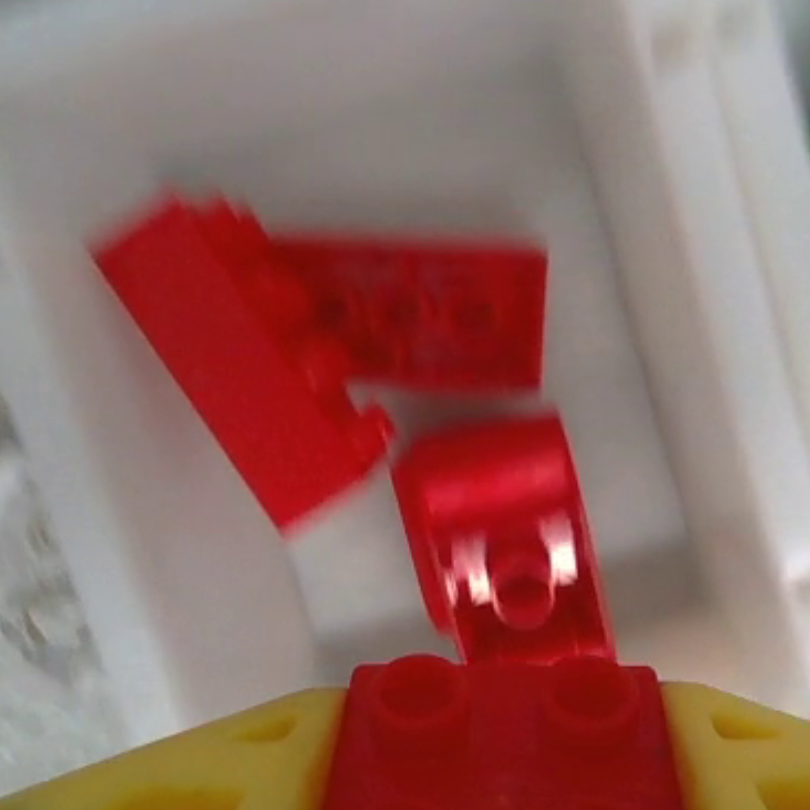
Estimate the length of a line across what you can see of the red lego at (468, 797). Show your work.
Actual span ≈ 3.0 cm
Opposite edges: (326, 797), (680, 797)
Span in the image = 680 − 326 = 354 px
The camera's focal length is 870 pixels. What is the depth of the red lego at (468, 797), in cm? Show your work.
Depth = focal length × actual span / span in the image = 870 × 3.0 / 354 = 7.4 cm
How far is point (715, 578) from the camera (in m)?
0.19
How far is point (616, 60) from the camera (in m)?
0.14
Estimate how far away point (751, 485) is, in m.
0.14
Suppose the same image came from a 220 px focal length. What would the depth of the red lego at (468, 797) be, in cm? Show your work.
Depth = focal length × actual span / span in the image = 220 × 3.0 / 354 = 1.9 cm
